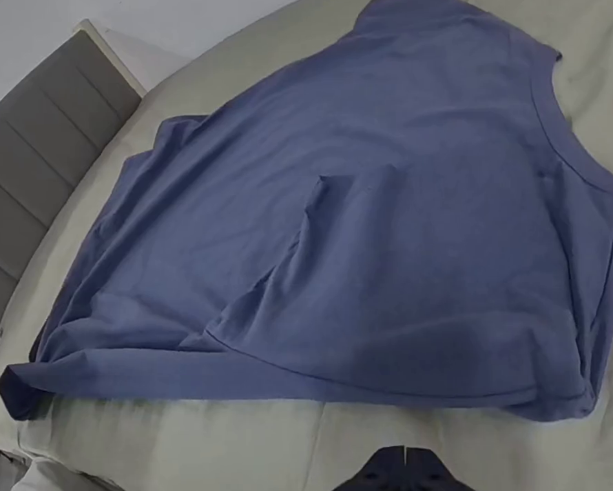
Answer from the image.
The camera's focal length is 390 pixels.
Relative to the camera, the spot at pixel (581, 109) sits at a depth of 22.9 cm.
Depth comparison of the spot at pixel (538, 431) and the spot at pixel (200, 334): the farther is the spot at pixel (200, 334).
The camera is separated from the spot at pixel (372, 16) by 49.1 cm.
